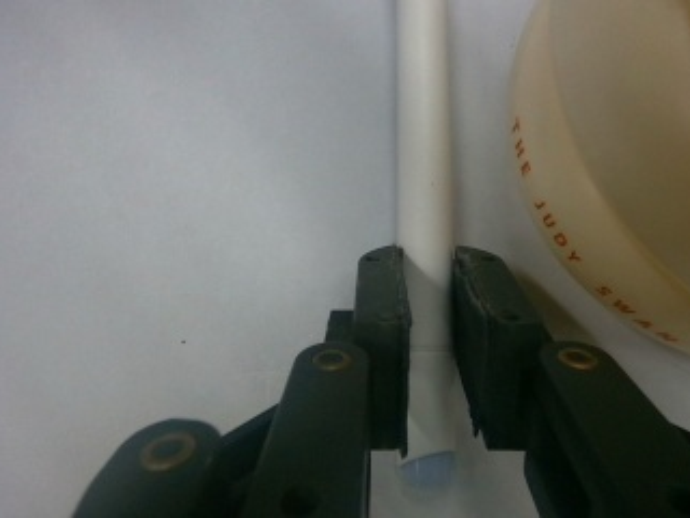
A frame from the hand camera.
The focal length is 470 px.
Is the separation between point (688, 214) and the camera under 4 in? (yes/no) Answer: Yes
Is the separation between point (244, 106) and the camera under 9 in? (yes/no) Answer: Yes
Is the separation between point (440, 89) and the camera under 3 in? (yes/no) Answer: No
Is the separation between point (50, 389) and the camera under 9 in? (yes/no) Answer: Yes
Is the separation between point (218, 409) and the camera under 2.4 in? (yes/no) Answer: No
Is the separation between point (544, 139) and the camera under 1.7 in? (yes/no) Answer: No
